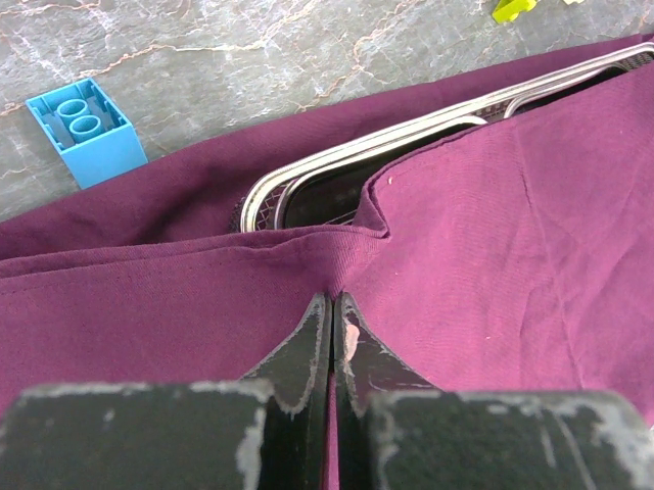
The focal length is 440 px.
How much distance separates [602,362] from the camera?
11.91 inches

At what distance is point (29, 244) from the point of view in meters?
0.202

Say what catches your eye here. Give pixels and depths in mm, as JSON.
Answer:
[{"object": "blue block", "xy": [86, 131], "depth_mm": 204}, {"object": "tray", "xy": [259, 196], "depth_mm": 196}]

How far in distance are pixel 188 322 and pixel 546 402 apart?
0.176m

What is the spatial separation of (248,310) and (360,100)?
0.525ft

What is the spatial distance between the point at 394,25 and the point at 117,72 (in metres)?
0.181

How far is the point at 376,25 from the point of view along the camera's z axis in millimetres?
293

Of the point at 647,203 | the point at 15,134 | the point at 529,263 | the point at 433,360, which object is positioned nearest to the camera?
the point at 15,134

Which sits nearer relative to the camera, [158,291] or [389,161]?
[158,291]

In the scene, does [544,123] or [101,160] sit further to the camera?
[544,123]

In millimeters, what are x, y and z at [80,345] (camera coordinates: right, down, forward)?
(-102, 42, 184)

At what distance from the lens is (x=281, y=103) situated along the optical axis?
10.39 inches

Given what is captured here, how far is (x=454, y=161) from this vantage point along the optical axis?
245 mm

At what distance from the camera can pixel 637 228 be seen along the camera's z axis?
0.331 metres

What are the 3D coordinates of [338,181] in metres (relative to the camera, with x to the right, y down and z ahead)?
(0.006, -0.033, 0.228)

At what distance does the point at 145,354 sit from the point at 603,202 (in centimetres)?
31.5

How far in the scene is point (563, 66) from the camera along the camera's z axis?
369 mm

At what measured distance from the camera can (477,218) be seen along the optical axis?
0.845 ft
